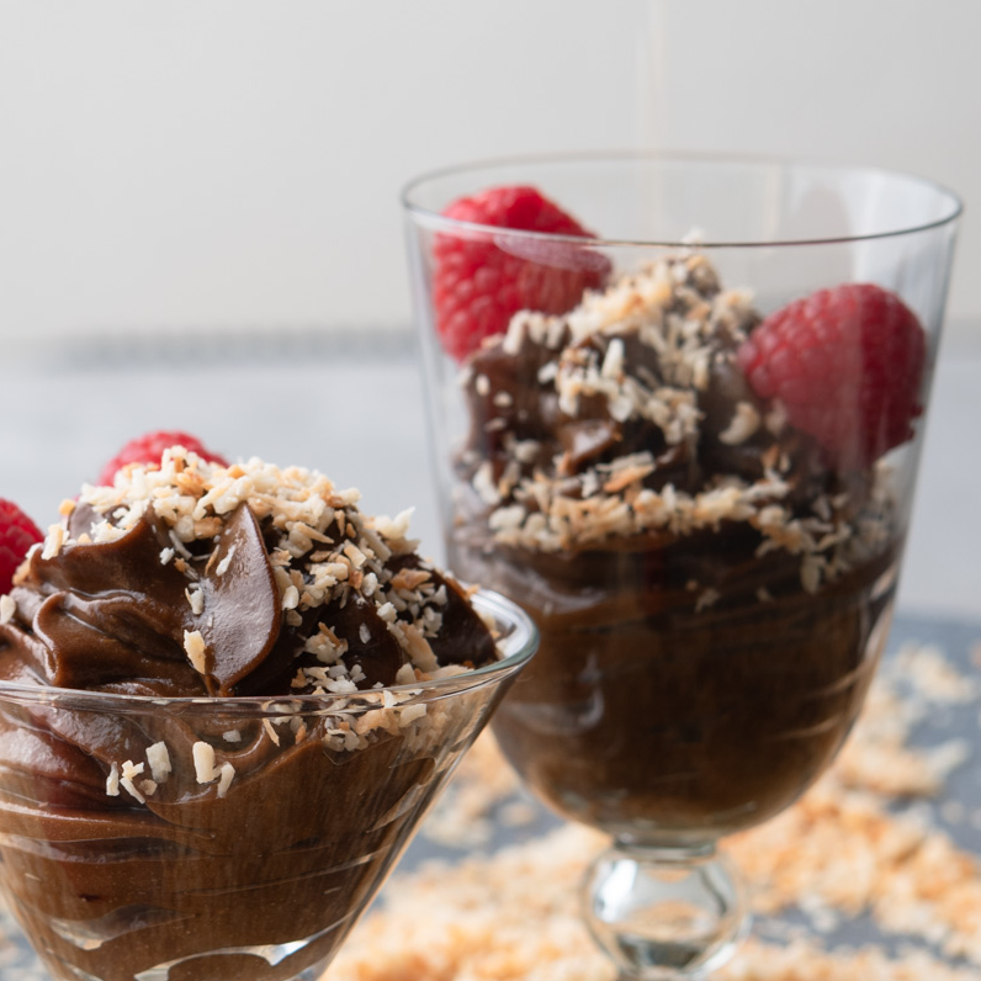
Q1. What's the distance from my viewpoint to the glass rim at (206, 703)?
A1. 30.5 cm.

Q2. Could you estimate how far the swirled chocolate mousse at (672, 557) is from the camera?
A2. 34.9 cm.

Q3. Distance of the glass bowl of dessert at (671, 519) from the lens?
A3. 34.6 cm.

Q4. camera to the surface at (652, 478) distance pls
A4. 34.8 cm.

